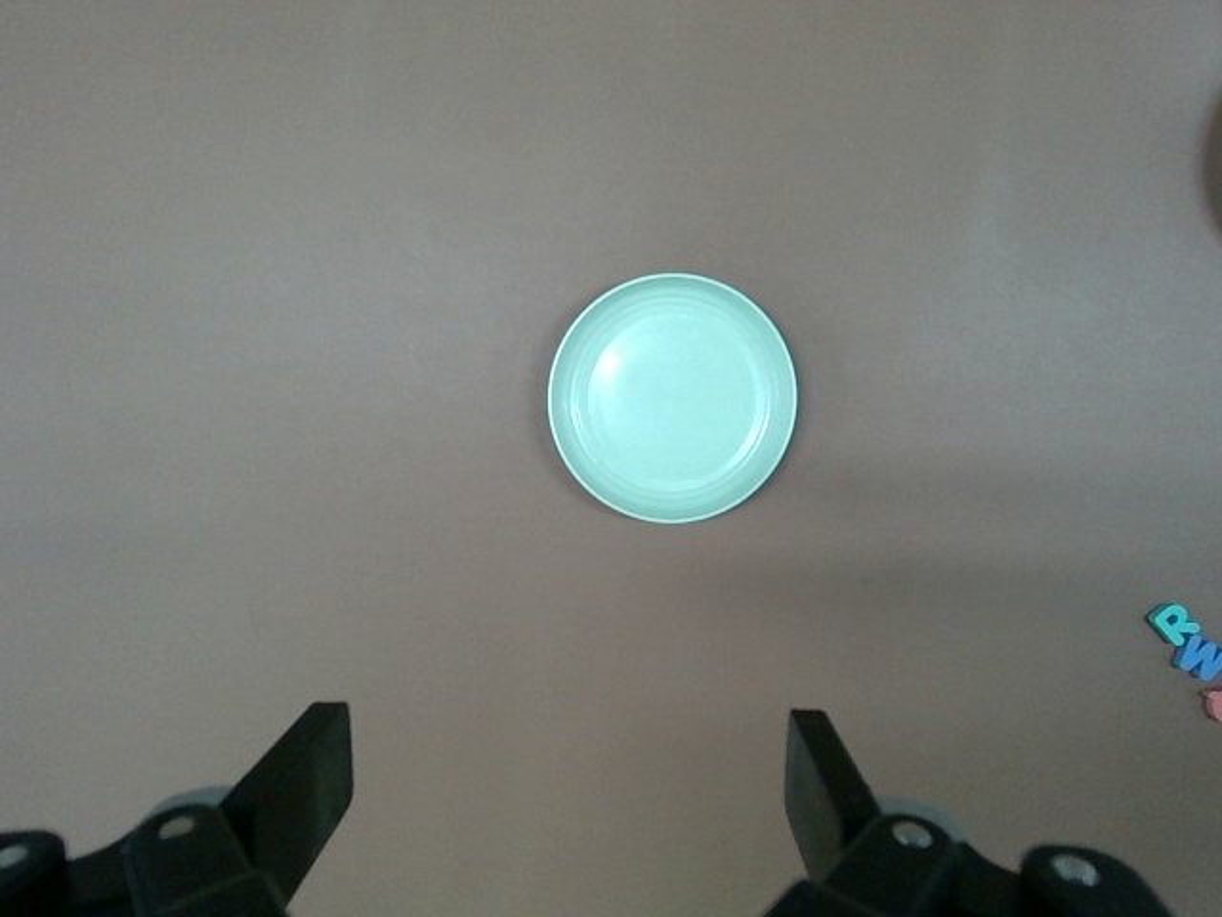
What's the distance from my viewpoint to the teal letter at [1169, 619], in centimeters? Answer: about 62.9 cm
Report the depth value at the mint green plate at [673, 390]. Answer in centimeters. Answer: about 61.3 cm
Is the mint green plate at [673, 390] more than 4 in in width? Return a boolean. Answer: true
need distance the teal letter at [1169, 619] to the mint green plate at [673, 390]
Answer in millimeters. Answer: about 470 mm
